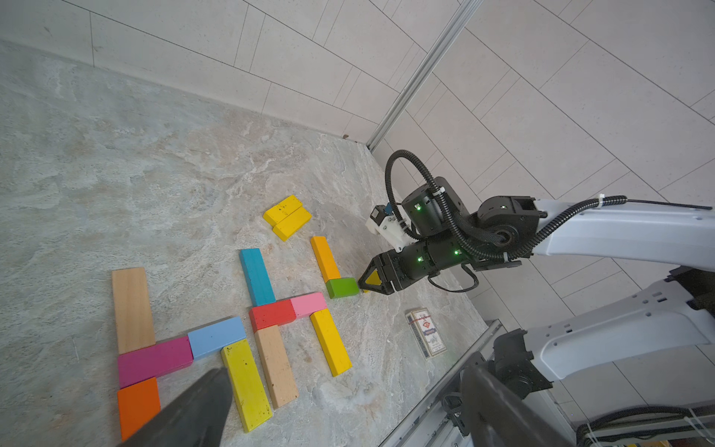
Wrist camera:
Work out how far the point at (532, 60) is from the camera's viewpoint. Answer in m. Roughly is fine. It's about 0.65 m away.
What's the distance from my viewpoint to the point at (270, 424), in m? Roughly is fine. About 0.29 m.
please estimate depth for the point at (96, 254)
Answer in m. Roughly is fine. Maybe 0.28 m.
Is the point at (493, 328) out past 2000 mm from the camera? No.
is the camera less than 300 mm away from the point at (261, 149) No.
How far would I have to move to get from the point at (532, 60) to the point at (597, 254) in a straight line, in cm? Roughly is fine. Just about 59 cm.
